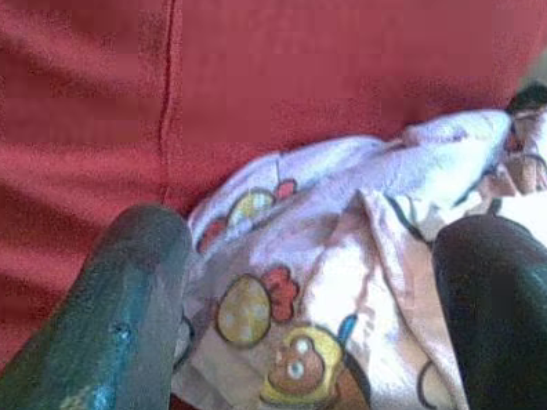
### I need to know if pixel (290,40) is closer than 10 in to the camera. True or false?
false

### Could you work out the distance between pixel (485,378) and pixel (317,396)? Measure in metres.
The distance from pixel (485,378) to pixel (317,396) is 0.380 m.

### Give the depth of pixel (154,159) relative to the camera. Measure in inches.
In this image, the depth of pixel (154,159) is roughly 19.1 in.

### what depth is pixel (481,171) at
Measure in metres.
The distance from the camera to pixel (481,171) is 0.654 m.

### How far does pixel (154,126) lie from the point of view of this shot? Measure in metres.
Pixel (154,126) sits 0.456 m from the camera.

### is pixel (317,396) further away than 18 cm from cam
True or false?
true

